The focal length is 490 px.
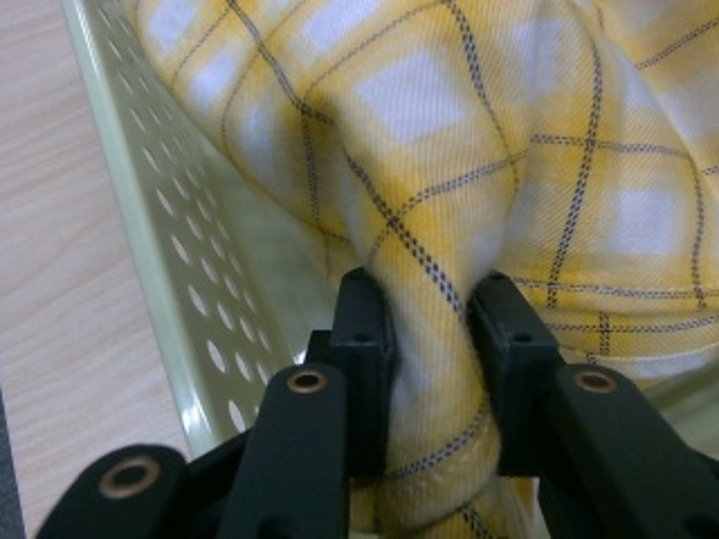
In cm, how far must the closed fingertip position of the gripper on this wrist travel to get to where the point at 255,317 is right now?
7.0

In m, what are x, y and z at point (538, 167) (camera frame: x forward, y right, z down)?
(0.088, 0.033, -0.019)

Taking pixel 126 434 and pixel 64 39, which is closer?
pixel 126 434

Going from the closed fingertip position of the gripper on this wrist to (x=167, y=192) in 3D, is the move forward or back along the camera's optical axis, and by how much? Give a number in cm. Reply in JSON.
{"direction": "forward", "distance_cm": 2.3}

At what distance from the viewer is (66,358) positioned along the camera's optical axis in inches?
7.56

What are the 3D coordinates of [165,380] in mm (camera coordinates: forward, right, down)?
(184, -72, 41)

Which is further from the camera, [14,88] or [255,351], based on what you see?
[14,88]

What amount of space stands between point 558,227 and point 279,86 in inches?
2.25

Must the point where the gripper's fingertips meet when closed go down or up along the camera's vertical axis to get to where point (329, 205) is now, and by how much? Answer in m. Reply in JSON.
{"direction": "up", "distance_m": 0.020}

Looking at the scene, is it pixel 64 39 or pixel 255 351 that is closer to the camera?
pixel 255 351

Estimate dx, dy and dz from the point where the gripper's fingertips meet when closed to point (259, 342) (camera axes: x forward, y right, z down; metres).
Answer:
(0.041, -0.046, 0.015)

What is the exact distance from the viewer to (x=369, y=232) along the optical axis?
0.081 metres

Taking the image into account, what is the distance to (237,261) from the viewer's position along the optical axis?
17.6 cm

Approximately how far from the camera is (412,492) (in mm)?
74

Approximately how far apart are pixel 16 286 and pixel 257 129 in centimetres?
17.0

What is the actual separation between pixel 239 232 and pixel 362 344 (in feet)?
0.448

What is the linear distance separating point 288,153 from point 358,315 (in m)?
0.034

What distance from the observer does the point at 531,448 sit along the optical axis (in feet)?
0.245

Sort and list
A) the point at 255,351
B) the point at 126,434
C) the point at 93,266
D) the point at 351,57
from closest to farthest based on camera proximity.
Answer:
the point at 351,57
the point at 255,351
the point at 126,434
the point at 93,266

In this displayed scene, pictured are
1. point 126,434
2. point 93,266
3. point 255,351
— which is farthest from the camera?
point 93,266

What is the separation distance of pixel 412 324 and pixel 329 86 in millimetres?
41

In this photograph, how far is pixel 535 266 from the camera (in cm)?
9.2

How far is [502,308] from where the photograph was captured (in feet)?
0.257

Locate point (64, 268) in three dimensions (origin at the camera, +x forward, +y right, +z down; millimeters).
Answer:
(207, -122, 0)

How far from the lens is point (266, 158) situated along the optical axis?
94 mm

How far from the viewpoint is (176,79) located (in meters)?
0.108

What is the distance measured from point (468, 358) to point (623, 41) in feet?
0.300
